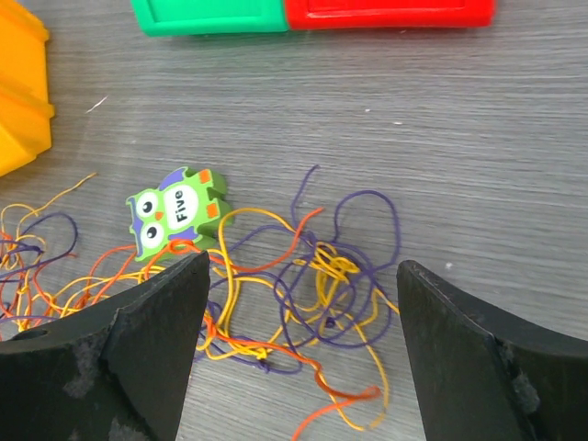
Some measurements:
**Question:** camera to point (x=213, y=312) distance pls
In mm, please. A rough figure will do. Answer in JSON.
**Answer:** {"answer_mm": 247}

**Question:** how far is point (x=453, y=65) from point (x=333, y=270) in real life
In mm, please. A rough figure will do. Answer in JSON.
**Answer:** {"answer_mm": 143}

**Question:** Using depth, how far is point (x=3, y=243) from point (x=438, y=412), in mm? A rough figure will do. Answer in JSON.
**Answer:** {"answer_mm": 376}

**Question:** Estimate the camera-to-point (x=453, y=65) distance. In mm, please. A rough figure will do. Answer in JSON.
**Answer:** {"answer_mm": 236}

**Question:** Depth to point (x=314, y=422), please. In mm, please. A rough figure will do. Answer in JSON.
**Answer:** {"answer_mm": 218}

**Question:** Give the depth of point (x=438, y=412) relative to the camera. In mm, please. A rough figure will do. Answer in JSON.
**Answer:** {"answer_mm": 102}

